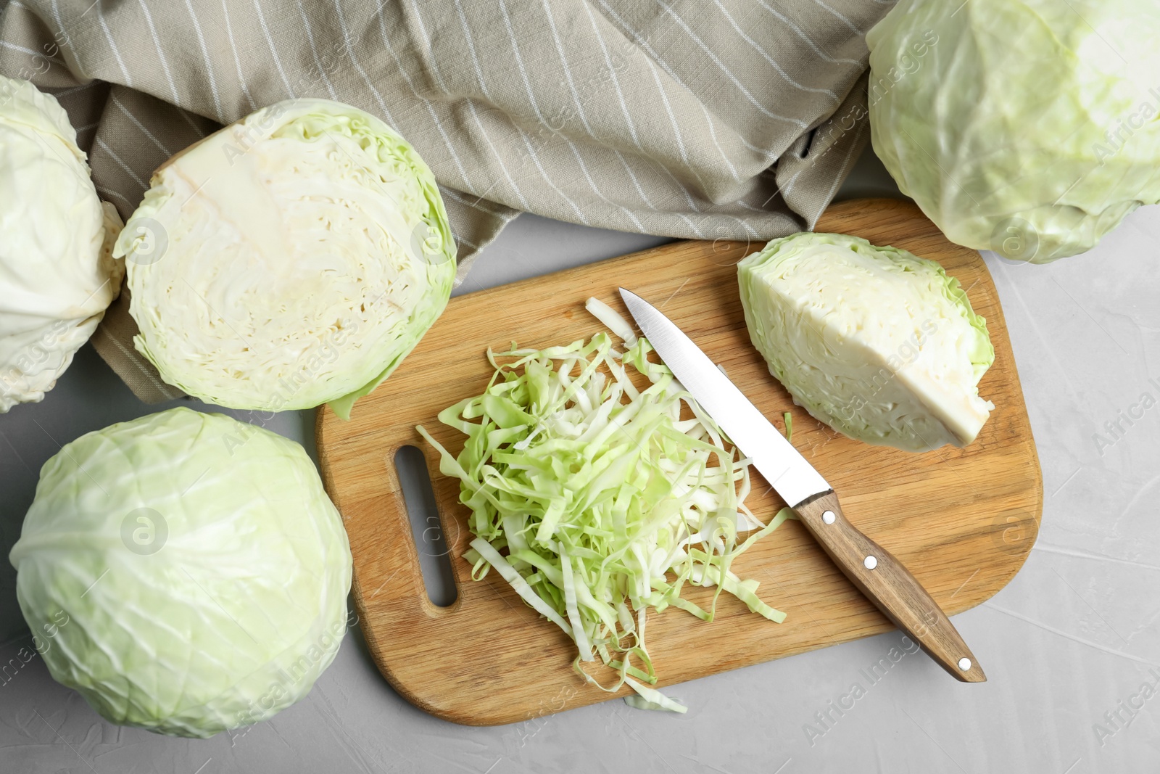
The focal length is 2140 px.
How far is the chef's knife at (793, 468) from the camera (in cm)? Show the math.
Edge pixels: (620, 290), (977, 681)
Actual span across the view ≈ 22.9 cm
Apparent span = √((977 - 620)² + (681 - 290)²) = 529 px
Depth = focal length × actual span / apparent span = 2140 × 22.9 / 529 = 92.6 cm
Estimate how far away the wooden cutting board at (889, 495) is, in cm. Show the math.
Edge pixels: (348, 541), (1018, 372)
Actual span across the view ≈ 30.3 cm
Apparent span = √((1018 - 348)² + (541 - 372)²) = 691 px
Depth = focal length × actual span / apparent span = 2140 × 30.3 / 691 = 93.8 cm
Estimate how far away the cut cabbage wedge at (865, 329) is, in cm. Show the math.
Edge pixels: (752, 343), (991, 343)
Actual span across the view ≈ 10.2 cm
Apparent span = 991 - 752 = 239 px
Depth = focal length × actual span / apparent span = 2140 × 10.2 / 239 = 91.3 cm
